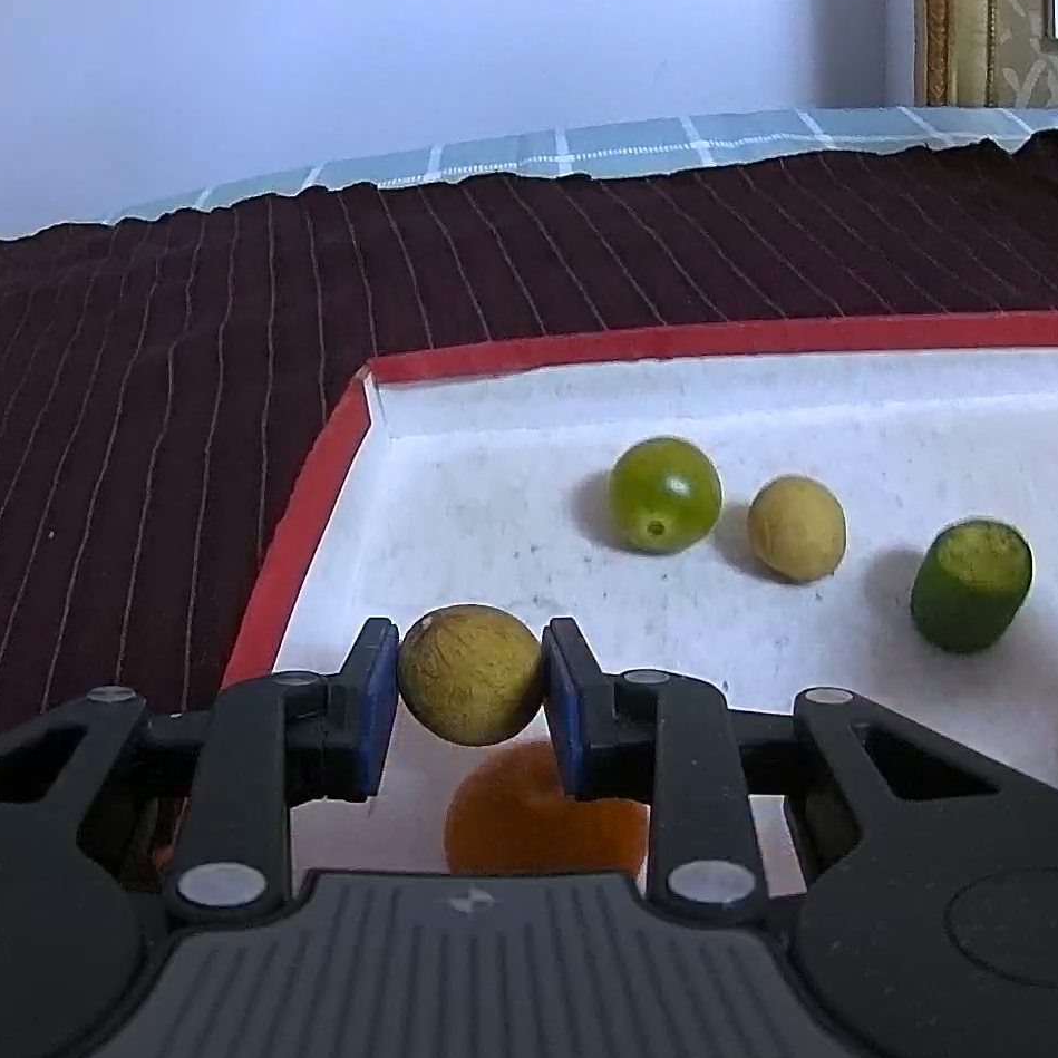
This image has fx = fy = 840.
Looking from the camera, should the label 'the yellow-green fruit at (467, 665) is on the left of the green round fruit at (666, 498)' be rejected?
No

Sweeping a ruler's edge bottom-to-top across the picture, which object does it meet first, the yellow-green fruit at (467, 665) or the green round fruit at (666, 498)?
The yellow-green fruit

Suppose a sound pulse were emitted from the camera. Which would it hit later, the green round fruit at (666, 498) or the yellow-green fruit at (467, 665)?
The green round fruit

